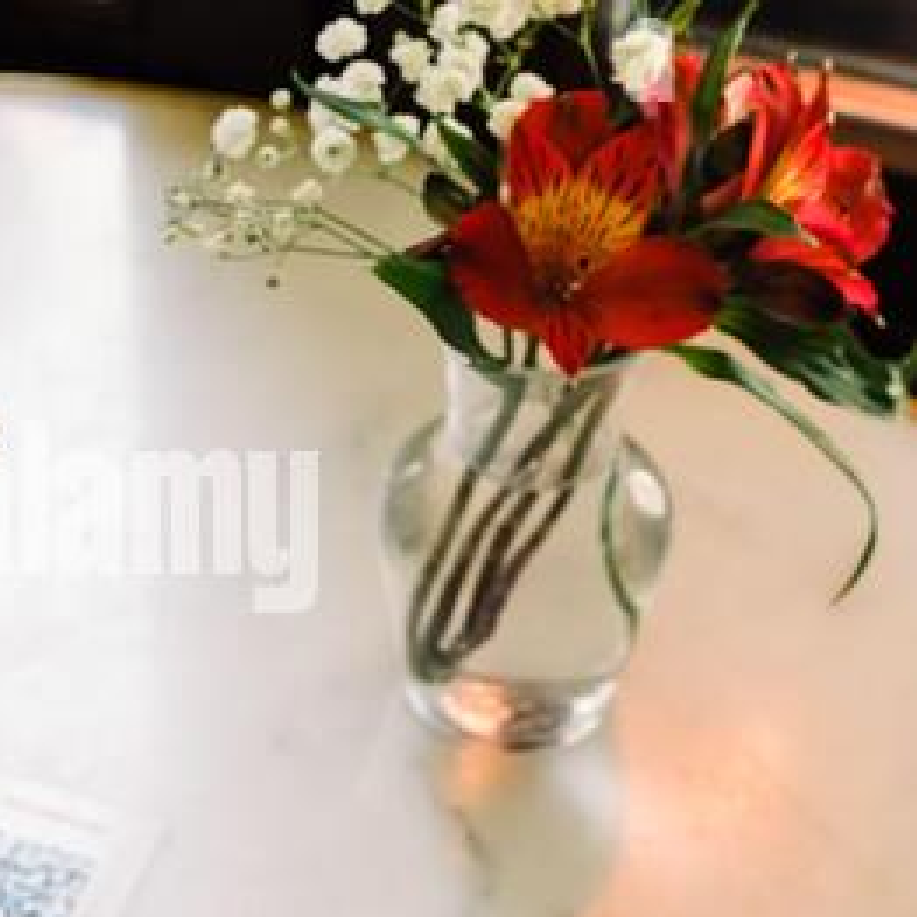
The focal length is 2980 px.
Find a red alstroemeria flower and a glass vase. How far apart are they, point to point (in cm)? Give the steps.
Red alstroemeria flower: pixel (582, 239), depth ≈ 81.3 cm
Glass vase: pixel (523, 551), depth ≈ 91.1 cm
Gap across the image ≈ 8.5 cm
Depth gap = 91.1 − 81.3 = 9.8 cm
Distance = √(gap across the image² + depth gap²) = √(8.5² + 9.8²) = 13.0 cm
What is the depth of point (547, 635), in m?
0.932
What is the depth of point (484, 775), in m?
0.950
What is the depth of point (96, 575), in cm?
101.4
